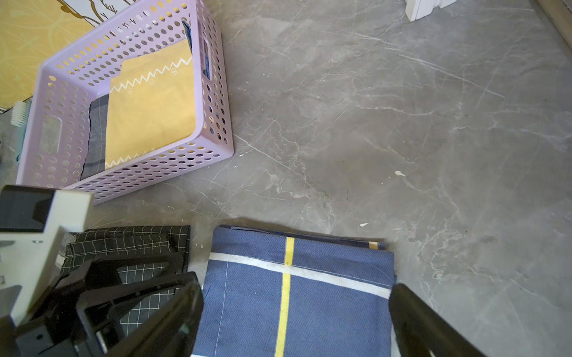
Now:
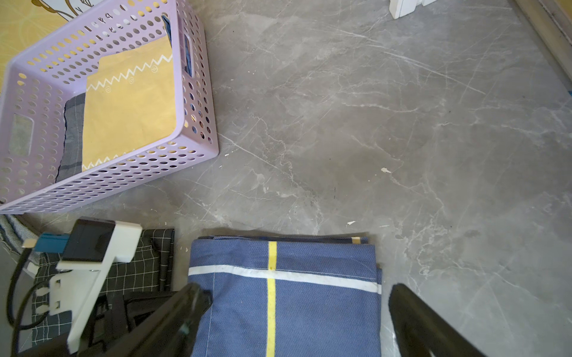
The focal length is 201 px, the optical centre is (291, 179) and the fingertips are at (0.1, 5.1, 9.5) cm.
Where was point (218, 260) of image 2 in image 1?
[233, 250]
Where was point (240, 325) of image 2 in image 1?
[252, 315]
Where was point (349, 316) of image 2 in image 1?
[363, 319]
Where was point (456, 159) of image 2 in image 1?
[472, 163]
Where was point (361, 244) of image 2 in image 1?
[379, 250]
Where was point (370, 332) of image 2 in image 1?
[382, 338]
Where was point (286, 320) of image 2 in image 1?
[298, 315]
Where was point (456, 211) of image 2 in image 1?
[472, 216]
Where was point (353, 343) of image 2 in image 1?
[364, 346]
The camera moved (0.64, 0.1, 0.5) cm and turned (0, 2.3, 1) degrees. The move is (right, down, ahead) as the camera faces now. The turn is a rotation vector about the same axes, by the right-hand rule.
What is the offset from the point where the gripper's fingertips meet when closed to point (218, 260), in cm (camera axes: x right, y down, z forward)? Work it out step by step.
Match in image 1: (233, 250)
Lens distortion: small
Without the rotation = (233, 250) rotated by (0, -2.3, -1) degrees = (225, 252)
Disparity in y = 252 - 260 = -8 px, too small to triangulate
Estimated depth ≈ 24.3 cm
Right of the camera ≈ -8.9 cm
Down from the camera ≈ 9.2 cm
Offset = (right, down, depth) - fingertips = (-8.9, 9.2, 24.3) - (0.1, 5.1, 9.5) = (-9.0, 4.1, 14.8) cm
Between the fingers? no
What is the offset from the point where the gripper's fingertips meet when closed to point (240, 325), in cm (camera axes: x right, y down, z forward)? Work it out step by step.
Match in image 1: (252, 315)
Lens distortion: small
Without the rotation = (252, 315) rotated by (0, -2.3, -1) degrees = (246, 317)
Disparity in y = 317 - 325 = -8 px, too small to triangulate
Estimated depth ≈ 22.7 cm
Right of the camera ≈ -5.8 cm
Down from the camera ≈ 15.5 cm
Offset = (right, down, depth) - fingertips = (-5.8, 15.5, 22.7) - (0.1, 5.1, 9.5) = (-5.9, 10.4, 13.2) cm
Between the fingers? no
